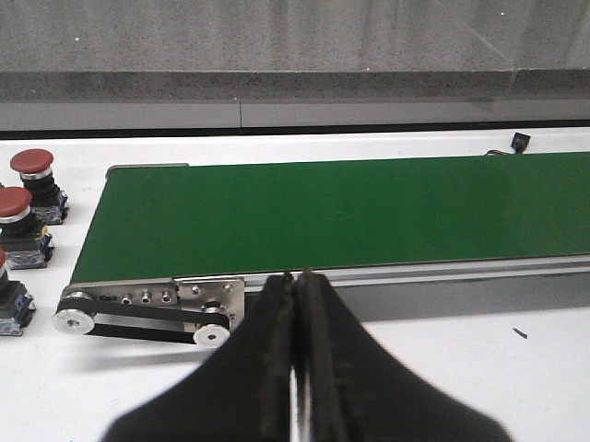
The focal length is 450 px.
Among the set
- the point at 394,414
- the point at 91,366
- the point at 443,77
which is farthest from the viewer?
the point at 443,77

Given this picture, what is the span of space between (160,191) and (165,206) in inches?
0.96

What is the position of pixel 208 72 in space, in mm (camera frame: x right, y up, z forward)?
(-110, 163, 574)

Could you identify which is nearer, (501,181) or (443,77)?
(501,181)

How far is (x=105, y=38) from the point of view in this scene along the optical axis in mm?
645

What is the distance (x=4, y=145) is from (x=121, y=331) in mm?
396

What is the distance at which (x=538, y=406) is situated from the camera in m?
0.346

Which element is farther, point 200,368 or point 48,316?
point 48,316

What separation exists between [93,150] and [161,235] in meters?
0.282

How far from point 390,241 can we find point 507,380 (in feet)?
0.463

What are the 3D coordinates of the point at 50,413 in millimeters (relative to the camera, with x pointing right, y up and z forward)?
(-176, -153, 327)

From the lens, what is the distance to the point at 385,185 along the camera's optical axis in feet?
1.449

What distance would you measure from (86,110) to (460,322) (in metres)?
0.519

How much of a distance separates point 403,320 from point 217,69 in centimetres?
38.0

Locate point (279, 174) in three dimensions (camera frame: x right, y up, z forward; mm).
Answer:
(-16, 26, 451)

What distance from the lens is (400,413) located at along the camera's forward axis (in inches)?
2.36

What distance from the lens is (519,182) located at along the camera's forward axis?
452 millimetres

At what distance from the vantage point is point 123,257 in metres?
0.354

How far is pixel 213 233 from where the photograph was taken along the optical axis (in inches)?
14.97

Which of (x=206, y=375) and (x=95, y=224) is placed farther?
(x=95, y=224)

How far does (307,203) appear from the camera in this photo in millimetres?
415

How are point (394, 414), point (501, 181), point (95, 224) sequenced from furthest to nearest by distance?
1. point (501, 181)
2. point (95, 224)
3. point (394, 414)

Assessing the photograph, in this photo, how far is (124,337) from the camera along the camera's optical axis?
34.0 centimetres
